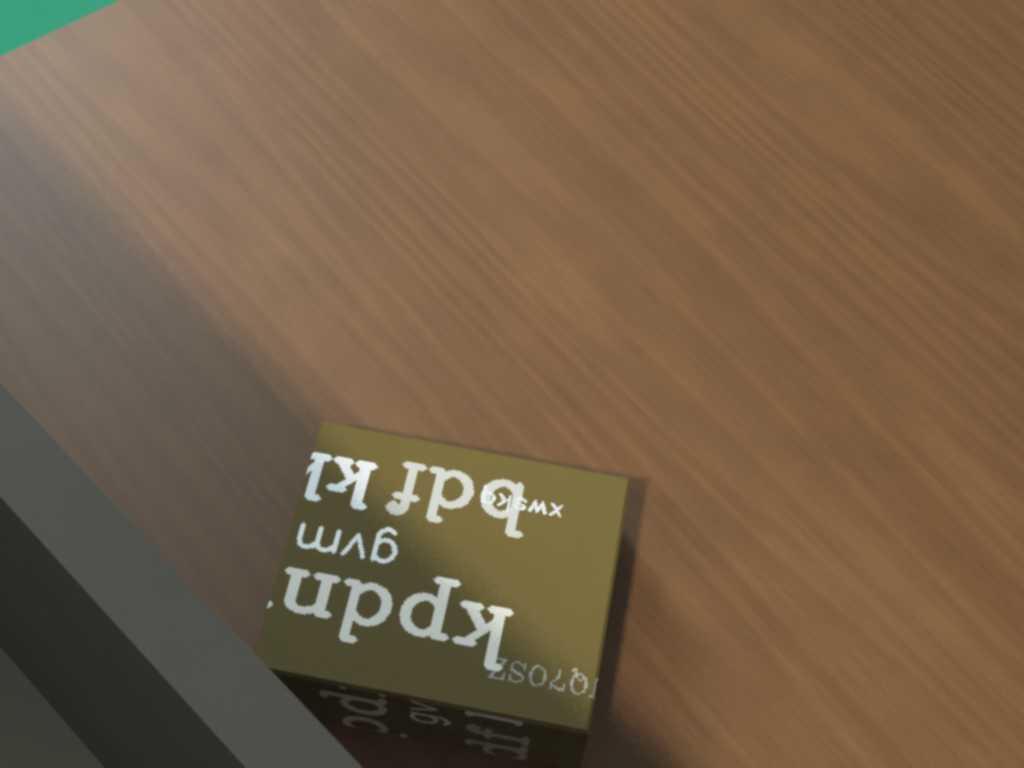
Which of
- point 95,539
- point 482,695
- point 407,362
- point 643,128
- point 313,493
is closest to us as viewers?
point 95,539

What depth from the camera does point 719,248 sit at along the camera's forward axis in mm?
488

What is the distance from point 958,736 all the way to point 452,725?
0.428 feet

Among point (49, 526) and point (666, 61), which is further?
point (666, 61)

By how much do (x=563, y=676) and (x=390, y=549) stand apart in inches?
2.12

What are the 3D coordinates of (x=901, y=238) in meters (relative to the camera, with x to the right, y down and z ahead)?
(0.120, -0.045, 0.493)

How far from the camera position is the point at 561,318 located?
18.54 inches

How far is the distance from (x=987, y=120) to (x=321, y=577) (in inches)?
10.81

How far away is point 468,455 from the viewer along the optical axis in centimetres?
41.3

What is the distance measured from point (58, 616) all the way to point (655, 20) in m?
0.33

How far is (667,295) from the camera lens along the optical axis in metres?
0.48

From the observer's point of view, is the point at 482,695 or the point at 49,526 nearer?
the point at 49,526

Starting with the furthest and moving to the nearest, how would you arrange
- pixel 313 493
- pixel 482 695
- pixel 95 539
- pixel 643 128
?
1. pixel 643 128
2. pixel 313 493
3. pixel 482 695
4. pixel 95 539

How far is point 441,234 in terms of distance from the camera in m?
0.48

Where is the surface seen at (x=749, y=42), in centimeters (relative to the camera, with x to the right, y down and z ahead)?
(8.0, -11.5, 53.5)

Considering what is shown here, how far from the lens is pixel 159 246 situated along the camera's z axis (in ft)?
1.57

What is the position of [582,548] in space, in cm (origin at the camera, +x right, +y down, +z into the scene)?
(1.8, 4.1, 40.0)

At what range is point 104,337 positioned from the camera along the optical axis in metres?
0.46

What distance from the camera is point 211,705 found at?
22.5 cm

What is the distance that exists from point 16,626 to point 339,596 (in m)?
0.08

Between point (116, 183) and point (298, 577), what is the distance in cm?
16.2

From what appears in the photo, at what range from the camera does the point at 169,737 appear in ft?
0.86
